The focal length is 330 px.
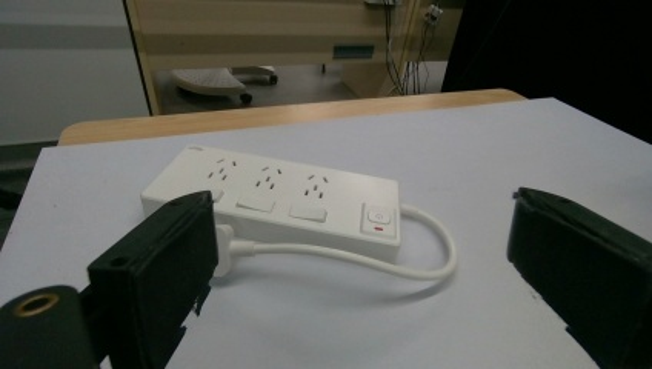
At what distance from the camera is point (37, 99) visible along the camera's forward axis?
1.153 m

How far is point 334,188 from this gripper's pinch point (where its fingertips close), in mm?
191

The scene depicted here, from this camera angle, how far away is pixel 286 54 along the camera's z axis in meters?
1.478

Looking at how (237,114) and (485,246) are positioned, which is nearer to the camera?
(485,246)

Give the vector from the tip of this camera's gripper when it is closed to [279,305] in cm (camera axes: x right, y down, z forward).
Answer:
(-4.3, 7.7, 12.0)

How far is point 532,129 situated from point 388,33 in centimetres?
122.6

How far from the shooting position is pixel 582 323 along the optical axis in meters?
0.072

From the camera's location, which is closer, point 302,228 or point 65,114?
point 302,228

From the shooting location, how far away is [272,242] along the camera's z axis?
273 mm

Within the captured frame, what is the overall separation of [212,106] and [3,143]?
0.847m

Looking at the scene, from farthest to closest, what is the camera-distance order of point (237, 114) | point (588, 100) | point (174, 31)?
point (174, 31) > point (588, 100) > point (237, 114)

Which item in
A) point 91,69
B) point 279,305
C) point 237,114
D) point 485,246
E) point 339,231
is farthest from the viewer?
point 91,69

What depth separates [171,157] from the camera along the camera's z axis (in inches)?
13.92

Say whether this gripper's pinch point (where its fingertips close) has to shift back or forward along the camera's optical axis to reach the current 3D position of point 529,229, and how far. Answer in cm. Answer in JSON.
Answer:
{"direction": "back", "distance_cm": 2.9}

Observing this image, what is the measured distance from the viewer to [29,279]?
8.93 inches

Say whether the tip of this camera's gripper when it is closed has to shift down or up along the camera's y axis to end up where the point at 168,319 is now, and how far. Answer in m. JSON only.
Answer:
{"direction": "down", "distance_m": 0.021}

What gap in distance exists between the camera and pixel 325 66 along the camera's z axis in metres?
2.465

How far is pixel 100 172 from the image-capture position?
0.322 meters

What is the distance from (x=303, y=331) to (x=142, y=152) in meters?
0.261

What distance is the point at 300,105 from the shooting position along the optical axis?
53.5cm

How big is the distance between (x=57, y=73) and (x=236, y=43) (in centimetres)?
62.6

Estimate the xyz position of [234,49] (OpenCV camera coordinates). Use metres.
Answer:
(-0.382, -0.561, 1.382)

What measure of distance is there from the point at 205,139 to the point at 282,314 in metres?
0.241

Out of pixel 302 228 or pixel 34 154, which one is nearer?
pixel 302 228

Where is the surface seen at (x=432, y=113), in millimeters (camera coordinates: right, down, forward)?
(167, -113, 523)

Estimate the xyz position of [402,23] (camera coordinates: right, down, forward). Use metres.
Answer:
(0.355, -0.756, 1.560)

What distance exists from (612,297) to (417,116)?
465 millimetres
